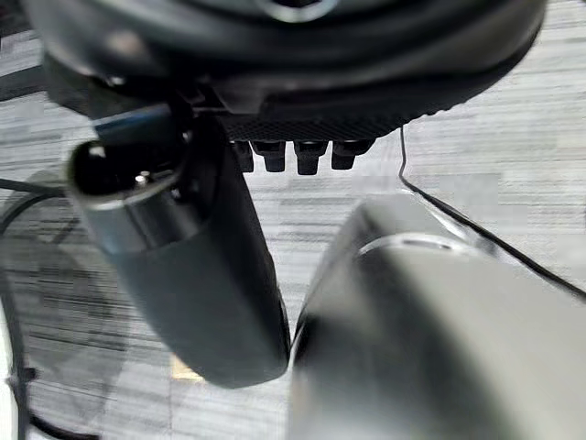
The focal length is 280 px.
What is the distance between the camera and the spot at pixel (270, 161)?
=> Roughly 14.4 cm.
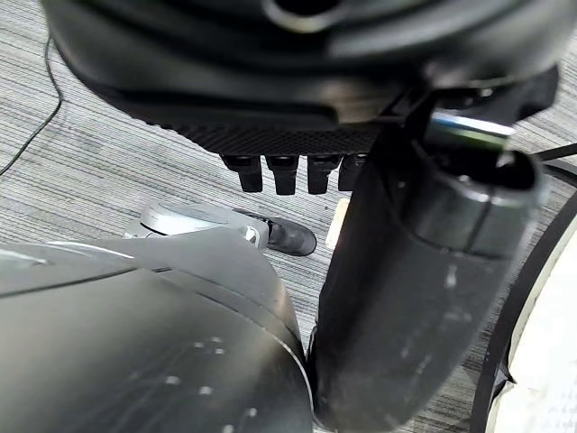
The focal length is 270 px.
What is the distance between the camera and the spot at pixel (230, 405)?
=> Roughly 6.1 cm.
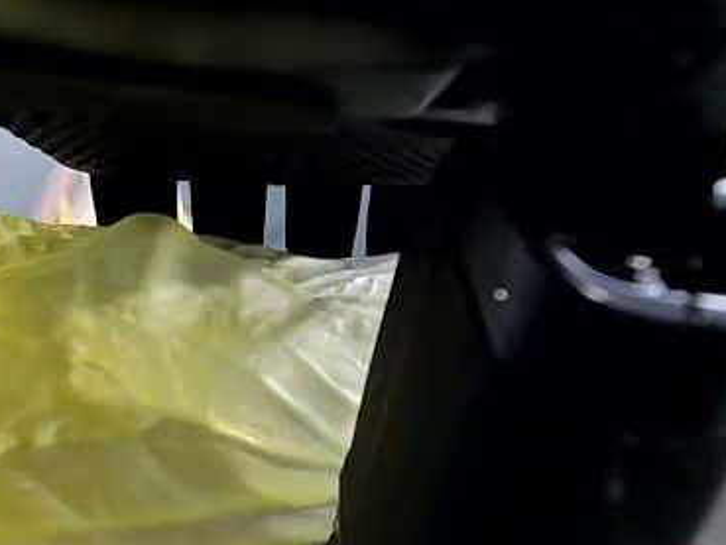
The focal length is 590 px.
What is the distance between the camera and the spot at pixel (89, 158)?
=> Roughly 8.5 cm.
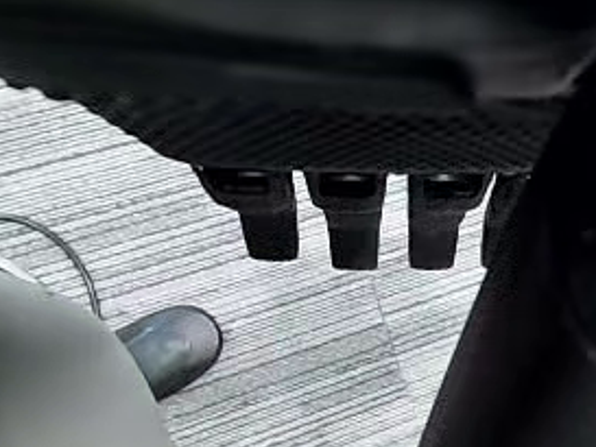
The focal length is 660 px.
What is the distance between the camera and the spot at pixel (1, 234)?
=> Roughly 61.9 cm.
